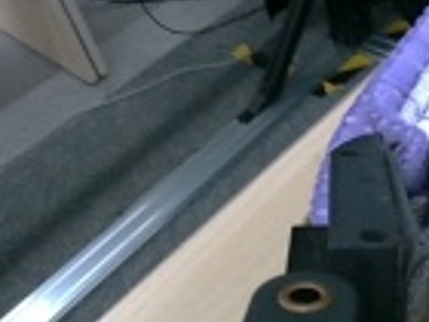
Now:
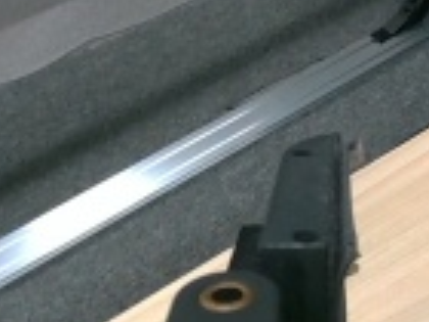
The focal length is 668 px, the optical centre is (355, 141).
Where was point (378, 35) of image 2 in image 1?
[243, 116]
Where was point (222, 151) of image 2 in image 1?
[120, 255]
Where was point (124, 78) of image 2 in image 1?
[12, 209]
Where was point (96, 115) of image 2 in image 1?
out of view
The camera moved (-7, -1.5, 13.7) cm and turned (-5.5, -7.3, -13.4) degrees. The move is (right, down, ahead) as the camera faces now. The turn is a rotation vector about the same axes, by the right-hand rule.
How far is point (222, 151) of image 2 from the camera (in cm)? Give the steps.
In image 1: (120, 255)
Lens distortion: small
With the camera's turn undone = (120, 255) rotated by (5.5, 7.3, 13.4) degrees = (201, 142)
Disparity in x = 201 - 222 = -21 px
Pixels from centre = 201 - 355 = -154 px
Depth = (focal length × move right - pixels from centre × move ahead) / disparity = (668 × (-7) - (-154) × 13.7) / (-21) = (-4676 - (-2109.8)) / (-21) = -2566.2 / (-21) = 122.2 cm
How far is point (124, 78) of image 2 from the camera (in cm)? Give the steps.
In image 1: (12, 209)
Lens distortion: small
With the camera's turn undone = (12, 209) rotated by (5.5, 7.3, 13.4) degrees = (114, 76)
Disparity in x = 114 - 124 = -10 px
Pixels from centre = 114 - 355 = -241 px
Depth = (focal length × move right - pixels from centre × move ahead) / disparity = (668 × (-7) - (-241) × 13.7) / (-10) = (-4676 - (-3301.7)) / (-10) = -1374.3 / (-10) = 137.4 cm
